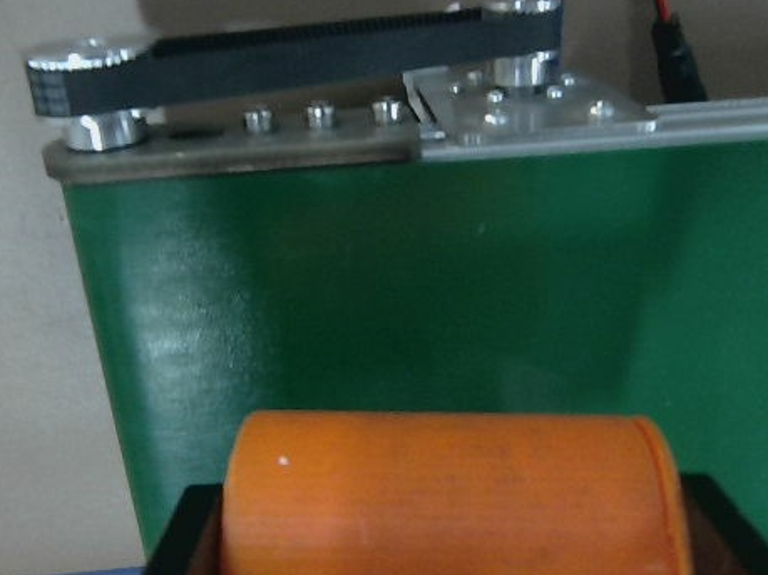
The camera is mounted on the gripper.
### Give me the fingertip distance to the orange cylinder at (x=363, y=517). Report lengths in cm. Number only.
3.1

